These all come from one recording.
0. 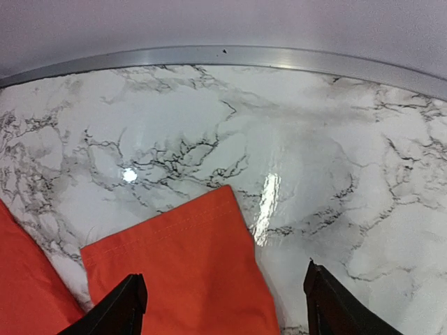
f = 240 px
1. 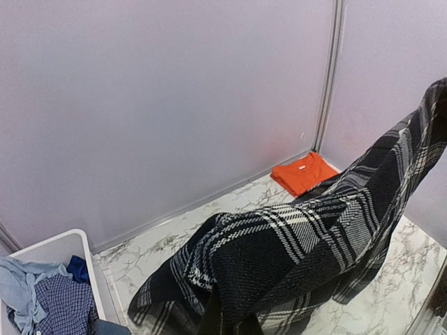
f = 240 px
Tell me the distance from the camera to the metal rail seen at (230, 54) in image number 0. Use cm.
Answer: It's roughly 19.0 centimetres from the lens.
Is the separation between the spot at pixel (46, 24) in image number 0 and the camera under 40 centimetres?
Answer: Yes.
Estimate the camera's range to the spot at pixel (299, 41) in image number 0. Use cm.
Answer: Estimated at 16.8 centimetres.
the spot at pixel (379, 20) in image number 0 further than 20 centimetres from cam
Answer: No.
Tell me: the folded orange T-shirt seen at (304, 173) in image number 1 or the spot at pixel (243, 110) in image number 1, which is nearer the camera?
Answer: The spot at pixel (243, 110) in image number 1 is closer to the camera.
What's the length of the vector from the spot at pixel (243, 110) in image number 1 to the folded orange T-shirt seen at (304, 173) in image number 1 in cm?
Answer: ~34.2 centimetres
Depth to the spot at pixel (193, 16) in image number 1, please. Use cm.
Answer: I'd estimate 45.5 centimetres.
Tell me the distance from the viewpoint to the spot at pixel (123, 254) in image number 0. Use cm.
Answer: 18.3 centimetres from the camera.
